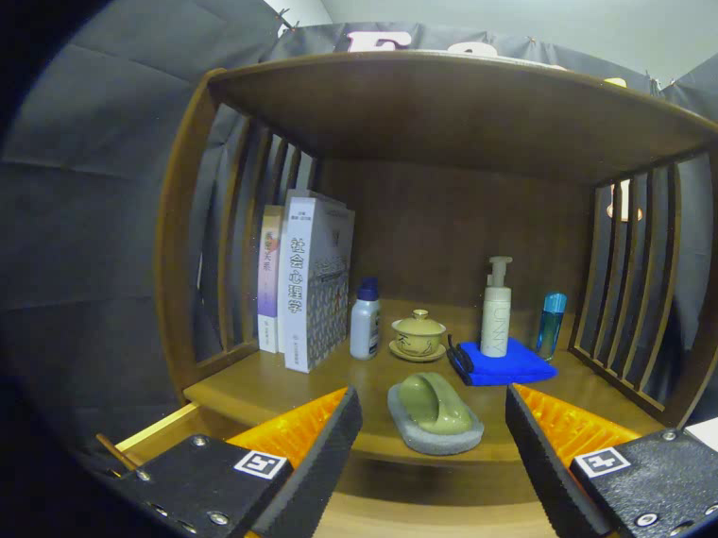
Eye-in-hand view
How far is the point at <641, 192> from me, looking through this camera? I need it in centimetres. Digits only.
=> 28.8
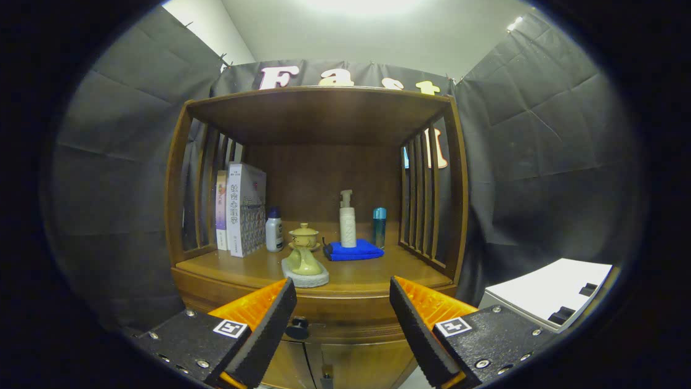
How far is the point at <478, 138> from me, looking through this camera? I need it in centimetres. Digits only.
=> 98.5
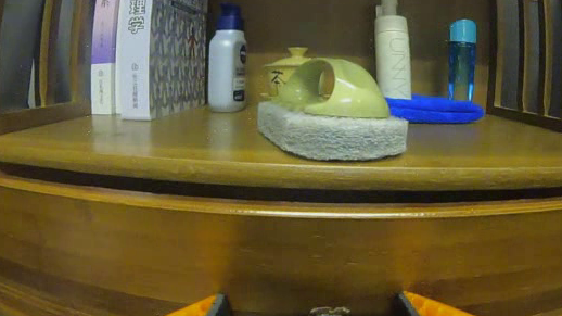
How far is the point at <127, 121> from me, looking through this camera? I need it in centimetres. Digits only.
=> 31.7
